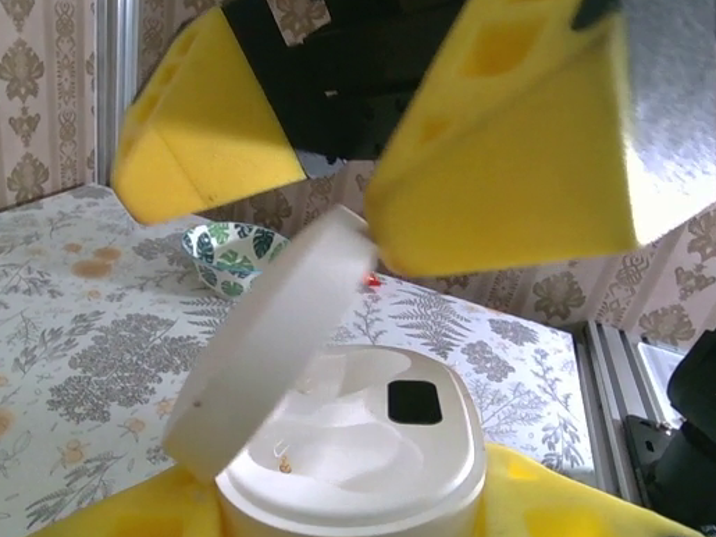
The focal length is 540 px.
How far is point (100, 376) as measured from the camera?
0.433 metres

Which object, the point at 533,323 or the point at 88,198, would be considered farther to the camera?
the point at 88,198

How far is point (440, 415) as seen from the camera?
0.268 feet

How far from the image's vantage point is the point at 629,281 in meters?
0.698

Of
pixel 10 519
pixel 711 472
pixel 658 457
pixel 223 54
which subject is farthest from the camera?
pixel 658 457

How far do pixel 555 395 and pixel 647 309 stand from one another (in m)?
0.244

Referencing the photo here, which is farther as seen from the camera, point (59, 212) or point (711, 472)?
point (59, 212)

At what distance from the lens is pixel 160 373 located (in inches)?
17.82

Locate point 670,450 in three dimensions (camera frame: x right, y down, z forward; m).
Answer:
(0.251, 0.146, 0.433)

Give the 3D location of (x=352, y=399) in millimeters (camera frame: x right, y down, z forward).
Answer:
(-1, 21, 86)

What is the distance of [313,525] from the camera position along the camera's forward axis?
2.48 inches

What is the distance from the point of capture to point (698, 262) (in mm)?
669

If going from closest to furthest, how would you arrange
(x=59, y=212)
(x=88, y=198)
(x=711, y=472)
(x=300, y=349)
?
(x=300, y=349) < (x=711, y=472) < (x=59, y=212) < (x=88, y=198)

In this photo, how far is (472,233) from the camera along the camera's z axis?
0.077 metres

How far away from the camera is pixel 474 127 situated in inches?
2.72

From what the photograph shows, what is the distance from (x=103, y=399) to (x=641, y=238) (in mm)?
421

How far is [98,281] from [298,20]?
40.8cm

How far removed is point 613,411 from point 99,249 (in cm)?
58.8

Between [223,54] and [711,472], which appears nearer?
[223,54]

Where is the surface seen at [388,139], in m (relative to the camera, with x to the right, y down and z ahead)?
(0.010, -0.042, 0.177)

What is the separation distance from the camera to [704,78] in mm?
85

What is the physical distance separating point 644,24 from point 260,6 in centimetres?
12.5
